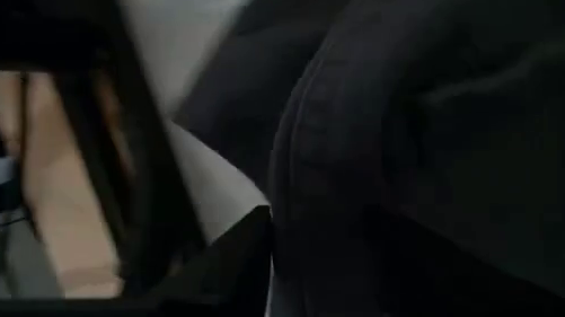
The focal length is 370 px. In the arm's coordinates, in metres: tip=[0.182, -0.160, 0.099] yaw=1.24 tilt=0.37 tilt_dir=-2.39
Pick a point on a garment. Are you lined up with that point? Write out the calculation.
Garment: at (462, 103)
Going straight down, the gripper lands at: (373, 161)
Gap right in the image ≈ 0.042 m
Gap up in the image ≈ 0.034 m
Image right, in the arm's axes = (cos(yaw), sin(yaw)) = (cos(1.24), sin(1.24)) = (0.325, 0.946)
Image up, in the arm's axes = (-sin(yaw), cos(yaw)) = (-0.946, 0.325)
Move = gap right * image right + gap up * image up = 0.042 * (0.325, 0.946) + 0.034 * (-0.946, 0.325) = (-0.019, 0.051) m
Target = tip + move = (0.182, -0.160) + (-0.019, 0.051) = (0.163, -0.109) m
Distance to move = sqrt((-0.019)^2 + 0.051^2) = 0.054 m
Lined up (within 0.02 m)? 0.054 >= 0.02, so no
